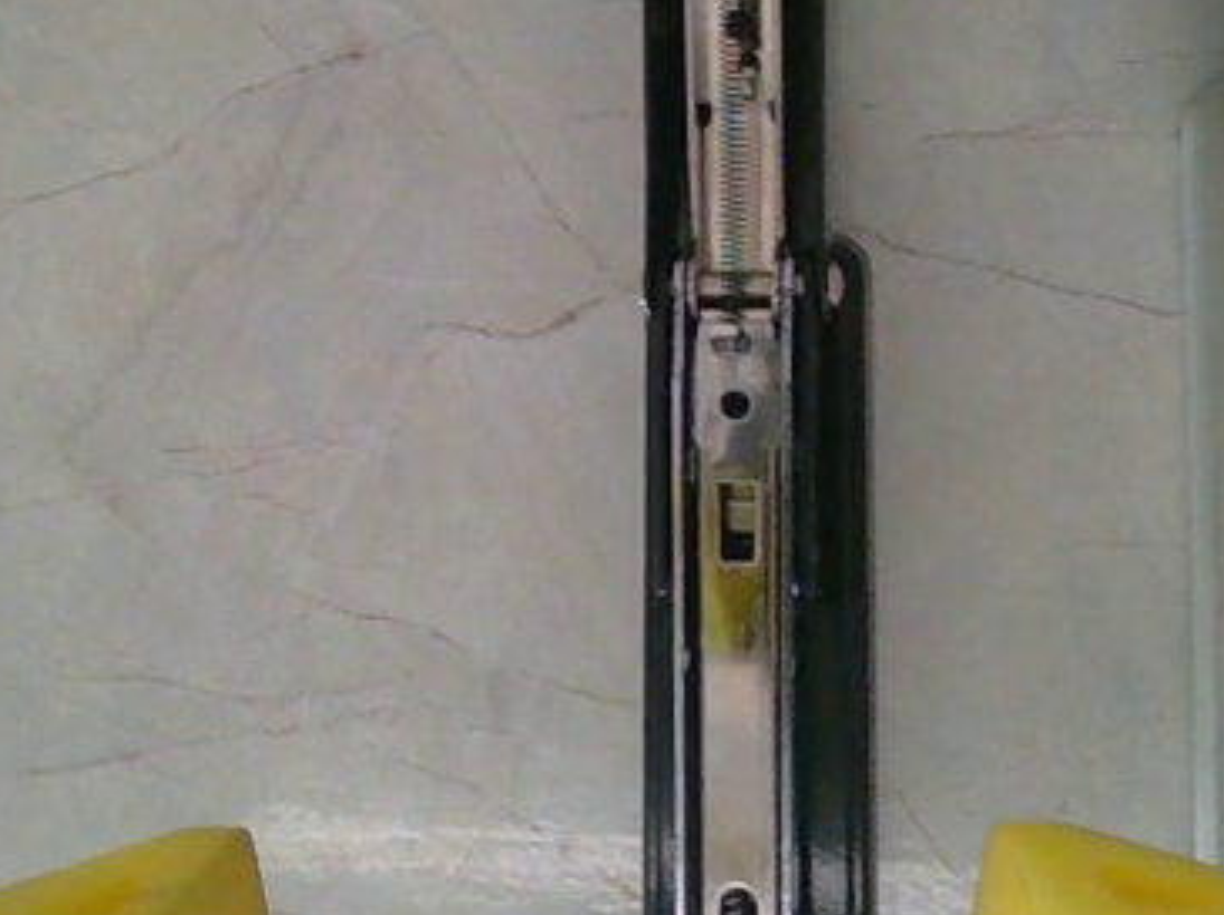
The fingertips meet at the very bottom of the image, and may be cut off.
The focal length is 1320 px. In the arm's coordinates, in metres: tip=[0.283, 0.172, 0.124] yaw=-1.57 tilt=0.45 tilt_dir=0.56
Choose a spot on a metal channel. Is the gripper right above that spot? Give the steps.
Metal channel: at (736, 598)
Where the gripper would land: (767, 610)
Error right in the image ≈ -0.004 m
Error up in the image ≈ 0.001 m
Image right, in the arm's axes = (cos(yaw), sin(yaw)) = (cos(-1.57), sin(-1.57)) = (0.001, -1.000)
Image up, in the arm's axes = (-sin(yaw), cos(yaw)) = (1.000, 0.001)
Move = error right × image right + error up × image up = -0.004 × (0.001, -1.000) + 0.001 × (1.000, 0.001) = (0.001, 0.004) m
Target = tip + move = (0.283, 0.172) + (0.001, 0.004) = (0.284, 0.176) m
Length of the move = √(0.001² + 0.004²) = 0.004 m
Lined up (within 0.02 m)? 0.004 < 0.02, so yes
